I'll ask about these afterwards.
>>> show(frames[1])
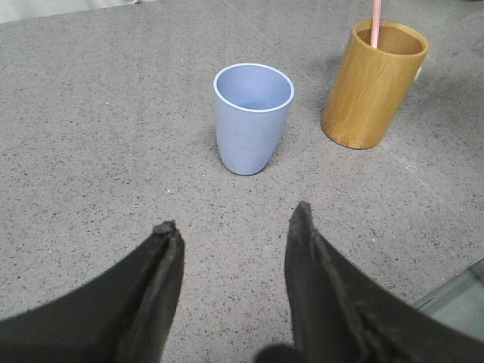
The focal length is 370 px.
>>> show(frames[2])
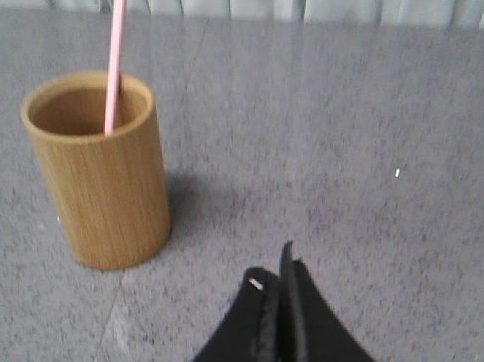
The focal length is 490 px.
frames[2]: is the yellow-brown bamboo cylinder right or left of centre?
left

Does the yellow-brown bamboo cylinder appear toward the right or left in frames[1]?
right

